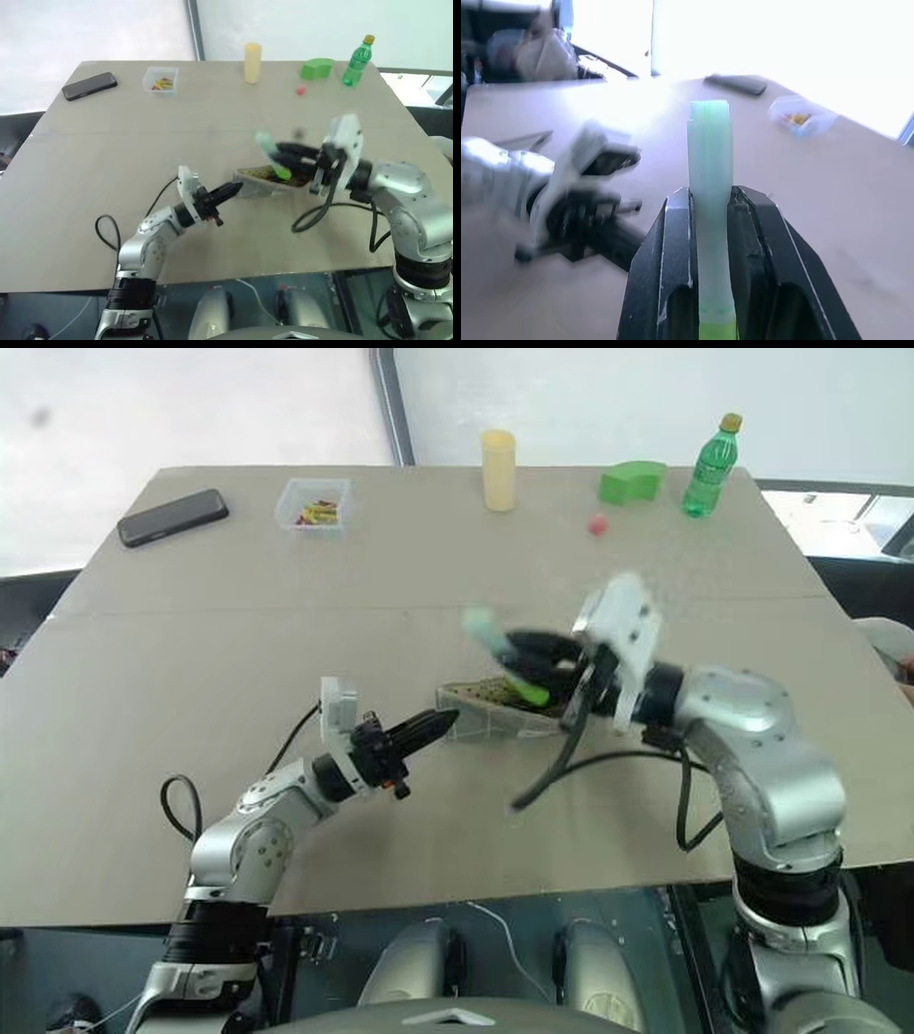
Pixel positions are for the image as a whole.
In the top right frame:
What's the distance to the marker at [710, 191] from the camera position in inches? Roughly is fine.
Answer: 4
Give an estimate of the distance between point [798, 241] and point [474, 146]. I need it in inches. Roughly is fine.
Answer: 13
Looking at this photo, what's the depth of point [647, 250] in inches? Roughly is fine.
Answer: 3
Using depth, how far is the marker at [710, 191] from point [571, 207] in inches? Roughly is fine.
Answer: 7
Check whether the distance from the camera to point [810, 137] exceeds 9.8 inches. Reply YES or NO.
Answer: YES.
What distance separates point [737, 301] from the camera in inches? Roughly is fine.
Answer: 3
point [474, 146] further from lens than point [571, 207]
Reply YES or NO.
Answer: YES.
